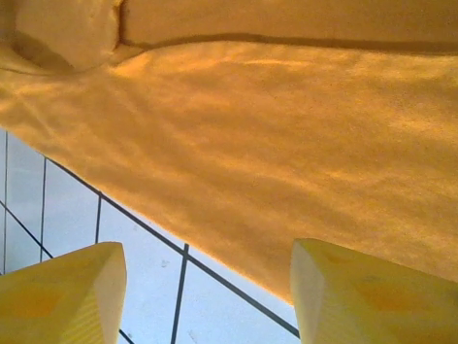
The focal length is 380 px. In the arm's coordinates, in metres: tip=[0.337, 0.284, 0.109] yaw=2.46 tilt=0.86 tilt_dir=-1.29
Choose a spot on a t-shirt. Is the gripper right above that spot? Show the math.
T-shirt: pixel (278, 27)
Going straight down, the gripper lands at: (359, 197)
Gap right in the image ≈ -0.033 m
Gap up in the image ≈ 0.075 m
Image right, in the arm's axes = (cos(yaw), sin(yaw)) = (cos(2.46), sin(2.46)) = (-0.777, 0.630)
Image up, in the arm's axes = (-sin(yaw), cos(yaw)) = (-0.630, -0.777)
Move = gap right * image right + gap up * image up = -0.033 * (-0.777, 0.630) + 0.075 * (-0.630, -0.777) = (-0.022, -0.079) m
Goal = tip + move = (0.337, 0.284) + (-0.022, -0.079) = (0.315, 0.205) m
Length of the move = sqrt((-0.022)^2 + (-0.079)^2) = 0.082 m
Lined up (within 0.02 m)? 0.082 >= 0.02, so no
